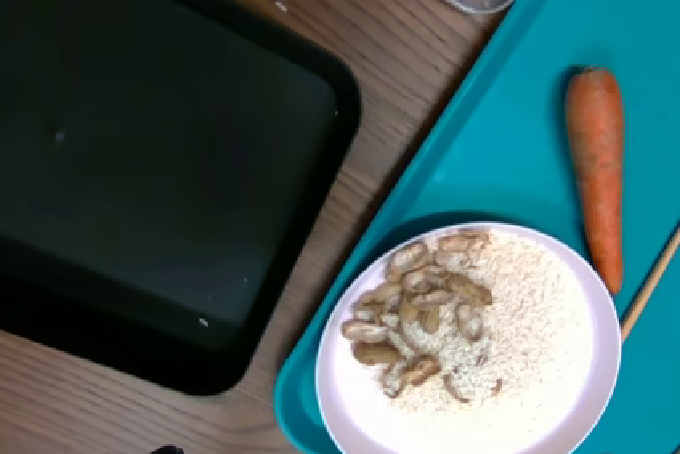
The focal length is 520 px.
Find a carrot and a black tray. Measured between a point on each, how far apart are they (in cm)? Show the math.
Carrot: at (592, 103), depth ≈ 26.3 cm
Black tray: at (116, 135), depth ≈ 26.3 cm
Offset in the image plane ≈ 24.2 cm
Depth offset = 26.3 - 26.3 = 0.0 cm
Distance = √(offset in the image plane² + depth offset²) = √(24.2² + 0.0²) = 24.2 cm
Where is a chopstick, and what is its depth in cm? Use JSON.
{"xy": [661, 265], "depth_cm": 32.0}
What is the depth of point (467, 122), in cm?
28.1
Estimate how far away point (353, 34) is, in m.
0.264
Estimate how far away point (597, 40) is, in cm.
27.5
